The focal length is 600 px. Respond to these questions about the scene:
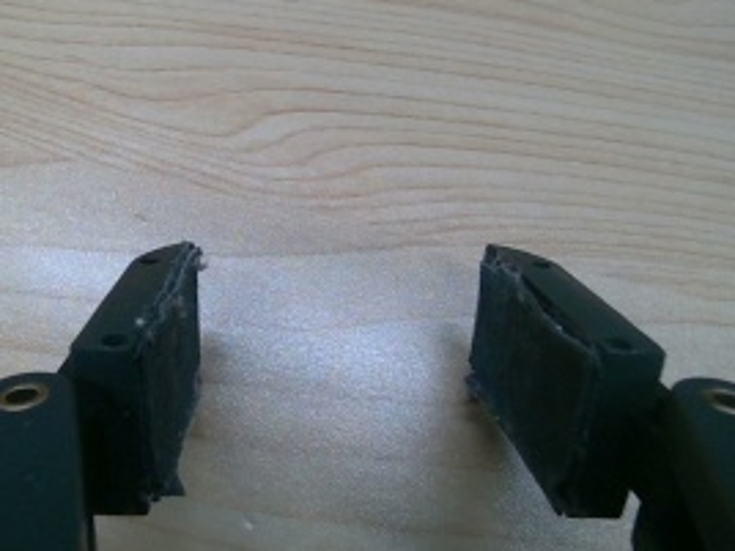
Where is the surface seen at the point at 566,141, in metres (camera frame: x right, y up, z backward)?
(0.045, 0.031, -0.142)

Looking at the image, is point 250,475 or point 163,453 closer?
point 163,453

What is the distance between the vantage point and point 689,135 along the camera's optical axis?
0.148 meters

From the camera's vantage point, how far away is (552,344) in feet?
0.252

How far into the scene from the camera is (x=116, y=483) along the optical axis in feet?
0.219

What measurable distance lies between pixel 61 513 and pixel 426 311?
0.080 meters

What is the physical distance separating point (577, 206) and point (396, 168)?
39mm

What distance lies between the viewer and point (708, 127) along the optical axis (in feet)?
0.491

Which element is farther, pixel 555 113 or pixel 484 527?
pixel 555 113

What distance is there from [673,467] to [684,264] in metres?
0.075

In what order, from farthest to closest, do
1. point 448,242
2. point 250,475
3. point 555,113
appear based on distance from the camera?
1. point 555,113
2. point 448,242
3. point 250,475

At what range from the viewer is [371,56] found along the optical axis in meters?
0.149

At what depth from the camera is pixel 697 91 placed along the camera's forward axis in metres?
0.155

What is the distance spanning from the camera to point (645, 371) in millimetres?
70

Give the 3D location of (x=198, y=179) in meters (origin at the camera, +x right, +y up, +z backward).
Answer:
(-0.036, 0.021, -0.125)

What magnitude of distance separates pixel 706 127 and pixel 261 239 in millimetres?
108

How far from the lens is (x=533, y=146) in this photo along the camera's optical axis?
140 mm

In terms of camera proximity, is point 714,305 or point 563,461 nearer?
point 563,461

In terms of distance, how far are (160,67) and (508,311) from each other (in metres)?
0.104

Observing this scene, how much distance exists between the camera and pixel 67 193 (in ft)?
0.391

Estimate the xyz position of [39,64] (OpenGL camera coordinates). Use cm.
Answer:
(-8.0, 5.2, -13.6)

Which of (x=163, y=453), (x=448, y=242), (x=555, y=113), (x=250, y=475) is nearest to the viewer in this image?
(x=163, y=453)

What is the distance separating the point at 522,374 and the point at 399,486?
0.101ft
